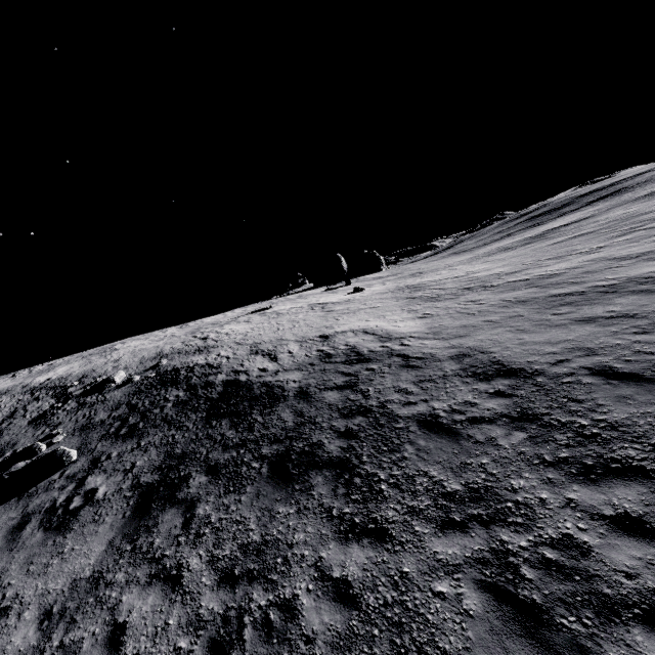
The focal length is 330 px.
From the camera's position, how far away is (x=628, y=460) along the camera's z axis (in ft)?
17.3

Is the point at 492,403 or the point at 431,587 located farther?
the point at 492,403

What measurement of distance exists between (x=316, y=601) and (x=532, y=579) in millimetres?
3048

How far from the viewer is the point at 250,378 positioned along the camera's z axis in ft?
51.6

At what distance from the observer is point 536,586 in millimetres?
4098

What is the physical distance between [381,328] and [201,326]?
27383 millimetres

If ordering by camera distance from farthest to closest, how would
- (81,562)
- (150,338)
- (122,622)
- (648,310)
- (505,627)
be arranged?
(150,338) → (648,310) → (81,562) → (122,622) → (505,627)

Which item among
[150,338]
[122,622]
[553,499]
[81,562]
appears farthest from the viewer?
[150,338]

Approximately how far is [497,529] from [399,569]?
5.29 ft

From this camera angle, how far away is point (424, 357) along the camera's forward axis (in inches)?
483

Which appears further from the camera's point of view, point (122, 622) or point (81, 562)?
point (81, 562)

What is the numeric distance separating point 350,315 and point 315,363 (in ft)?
27.4

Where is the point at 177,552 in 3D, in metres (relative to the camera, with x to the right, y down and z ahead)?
(-3.23, 4.84, 7.05)

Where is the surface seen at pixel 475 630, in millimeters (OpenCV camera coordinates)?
(1766, 3623, 3910)

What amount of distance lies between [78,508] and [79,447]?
15.8 ft

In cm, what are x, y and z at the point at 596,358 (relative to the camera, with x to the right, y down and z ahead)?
(677, 79, 825)

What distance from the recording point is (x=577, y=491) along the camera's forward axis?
201 inches

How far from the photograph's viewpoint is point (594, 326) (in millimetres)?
9938

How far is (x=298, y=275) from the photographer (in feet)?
156

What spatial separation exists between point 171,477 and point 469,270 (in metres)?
29.7

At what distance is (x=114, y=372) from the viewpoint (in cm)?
2289

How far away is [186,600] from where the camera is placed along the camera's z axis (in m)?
5.85
